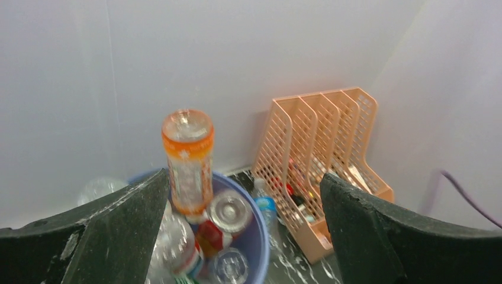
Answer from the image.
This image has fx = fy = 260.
If the gripper visits the bottle at (187, 125) and then comes home, is the outward part of the trip rightward as seen from the wrist camera?
[1] yes
[2] no

2

From the camera's view, which way would the bottle at (187, 125) have to be slid to move it away from the gripper, right or left?
[1] left
[2] right

1

